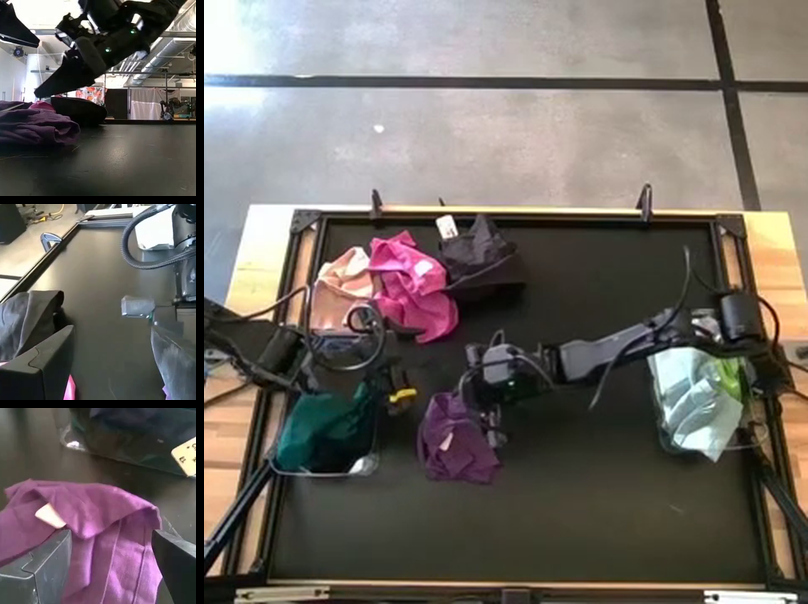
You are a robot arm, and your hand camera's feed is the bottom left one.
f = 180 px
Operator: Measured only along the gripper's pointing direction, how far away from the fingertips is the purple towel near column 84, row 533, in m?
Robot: 0.016 m
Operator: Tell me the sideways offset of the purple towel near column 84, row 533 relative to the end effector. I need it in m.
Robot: left 0.020 m
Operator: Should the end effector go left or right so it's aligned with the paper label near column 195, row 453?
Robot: right
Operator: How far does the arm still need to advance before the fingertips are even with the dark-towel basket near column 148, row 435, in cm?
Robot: 12.0 cm
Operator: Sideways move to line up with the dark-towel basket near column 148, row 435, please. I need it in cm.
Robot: right 4.8 cm
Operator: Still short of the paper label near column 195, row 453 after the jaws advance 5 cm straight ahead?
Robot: yes
